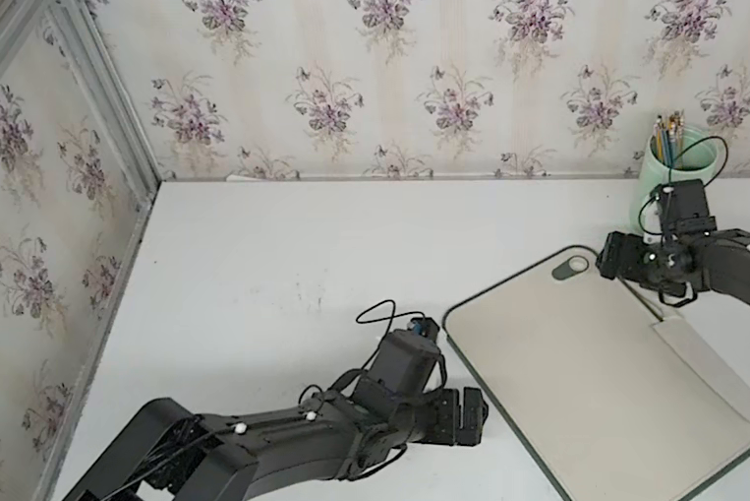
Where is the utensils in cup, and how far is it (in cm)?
(668, 132), 104.9 cm
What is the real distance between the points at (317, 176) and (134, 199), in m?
0.315
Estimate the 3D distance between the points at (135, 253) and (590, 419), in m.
0.743
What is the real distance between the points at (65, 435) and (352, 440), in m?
0.561
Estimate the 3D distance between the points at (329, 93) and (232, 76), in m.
0.150
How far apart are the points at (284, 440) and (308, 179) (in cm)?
75.7
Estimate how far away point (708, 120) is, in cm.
119.9
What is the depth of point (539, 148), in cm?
123.5
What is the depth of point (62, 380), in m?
1.006
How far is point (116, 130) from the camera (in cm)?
114.6
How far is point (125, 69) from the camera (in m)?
1.118
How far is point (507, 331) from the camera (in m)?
1.026
